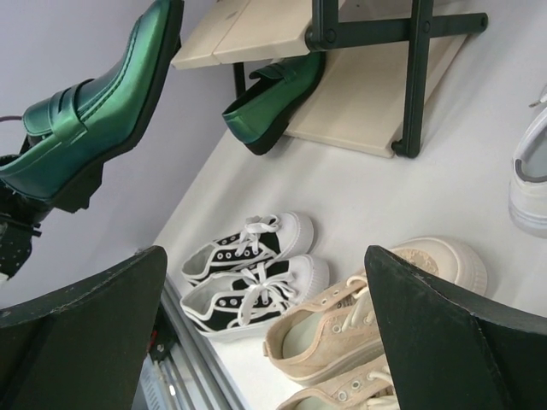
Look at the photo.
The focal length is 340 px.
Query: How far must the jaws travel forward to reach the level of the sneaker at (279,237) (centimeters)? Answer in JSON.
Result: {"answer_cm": 21.1}
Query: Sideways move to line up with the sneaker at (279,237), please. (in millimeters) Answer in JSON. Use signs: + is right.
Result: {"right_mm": 14}
